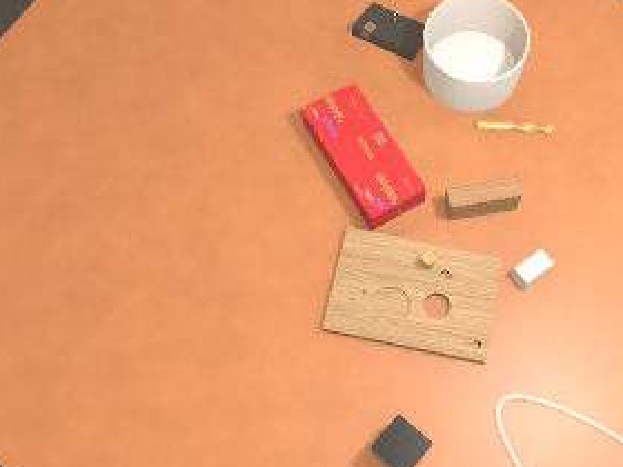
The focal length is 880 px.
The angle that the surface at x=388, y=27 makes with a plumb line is 73°.
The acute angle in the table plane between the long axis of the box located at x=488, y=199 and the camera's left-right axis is 9°.
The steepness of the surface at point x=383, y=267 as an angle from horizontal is 0°.
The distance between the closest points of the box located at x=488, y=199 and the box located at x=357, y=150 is 2.5 cm.
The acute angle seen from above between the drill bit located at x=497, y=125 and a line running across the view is 6°.
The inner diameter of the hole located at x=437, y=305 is 3.4 cm.
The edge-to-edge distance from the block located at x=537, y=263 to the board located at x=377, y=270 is 1.5 cm.
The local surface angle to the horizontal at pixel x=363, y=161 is 0°.
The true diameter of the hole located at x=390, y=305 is 5.0 cm.
